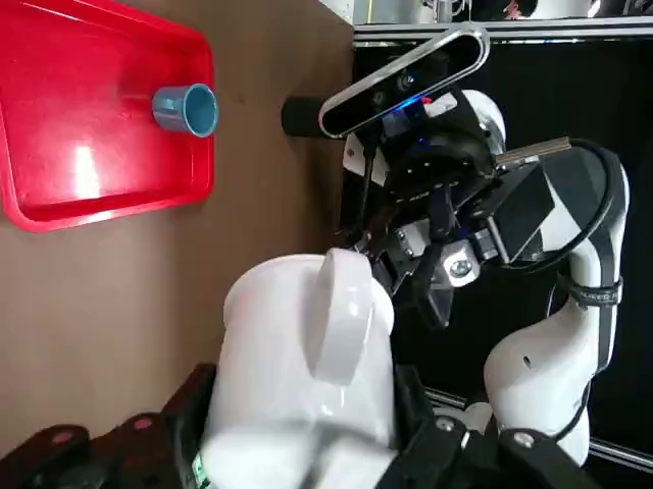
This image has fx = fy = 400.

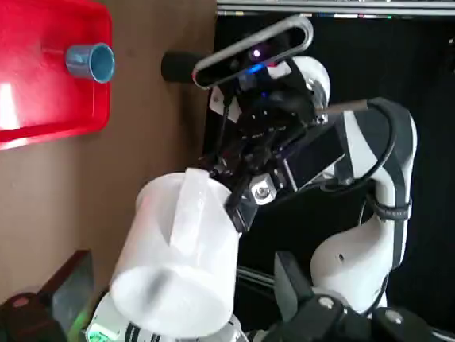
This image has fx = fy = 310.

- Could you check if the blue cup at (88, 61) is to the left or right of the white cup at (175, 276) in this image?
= left
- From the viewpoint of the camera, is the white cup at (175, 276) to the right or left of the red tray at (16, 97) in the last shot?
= right
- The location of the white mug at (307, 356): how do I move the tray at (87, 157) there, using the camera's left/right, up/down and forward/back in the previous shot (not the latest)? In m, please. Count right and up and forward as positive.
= 0.313, -0.155, -0.401
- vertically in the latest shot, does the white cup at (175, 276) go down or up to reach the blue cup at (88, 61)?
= up
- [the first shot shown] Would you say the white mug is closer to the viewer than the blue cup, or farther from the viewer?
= closer
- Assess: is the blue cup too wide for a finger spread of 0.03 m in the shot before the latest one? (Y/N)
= Y.
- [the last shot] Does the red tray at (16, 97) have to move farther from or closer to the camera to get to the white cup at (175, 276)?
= closer
